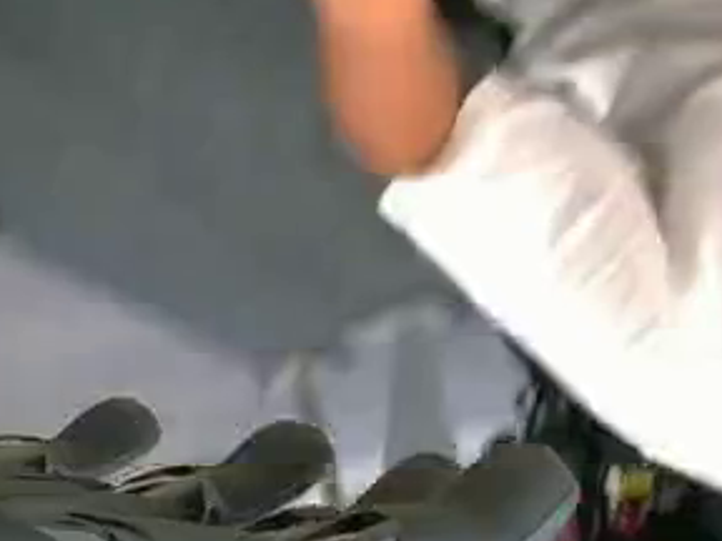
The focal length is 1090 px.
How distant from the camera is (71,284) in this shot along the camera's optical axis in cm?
277.4

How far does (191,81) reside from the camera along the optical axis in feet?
6.677

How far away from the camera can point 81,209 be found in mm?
2392

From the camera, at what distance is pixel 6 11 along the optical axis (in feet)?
5.523

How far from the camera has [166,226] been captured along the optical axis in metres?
2.600

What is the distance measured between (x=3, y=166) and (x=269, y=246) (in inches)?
35.11

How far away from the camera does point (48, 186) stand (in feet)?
7.395

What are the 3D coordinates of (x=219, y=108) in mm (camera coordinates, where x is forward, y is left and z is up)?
(2154, 289, 325)

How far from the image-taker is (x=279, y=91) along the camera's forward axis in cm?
214.8

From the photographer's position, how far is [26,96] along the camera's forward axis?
6.323ft

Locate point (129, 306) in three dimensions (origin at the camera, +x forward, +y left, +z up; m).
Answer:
(2.998, 0.655, -0.101)

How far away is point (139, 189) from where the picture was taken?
238.0 centimetres

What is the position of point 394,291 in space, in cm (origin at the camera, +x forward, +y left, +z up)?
(344.4, -9.4, -6.4)
